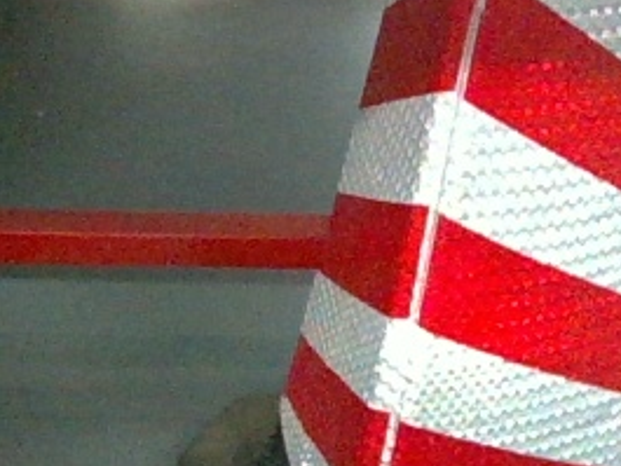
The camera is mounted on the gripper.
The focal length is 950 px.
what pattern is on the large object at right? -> alternating red and white bands
Find the distance between the red-and-white striped traffic cone at pixel (497, 200) and the spot at (441, 8). Answer in a sentence. -> Between the red-and-white striped traffic cone at pixel (497, 200) and the spot at (441, 8), the distance is 10cm.
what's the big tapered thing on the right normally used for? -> It looks like a safety marker, used to warn people of a hazard or mark off an area.
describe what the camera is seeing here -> A close-up of a tapered, red-and-white striped reflective object on the right, with a red bar running to it from the left across a dull grey background.
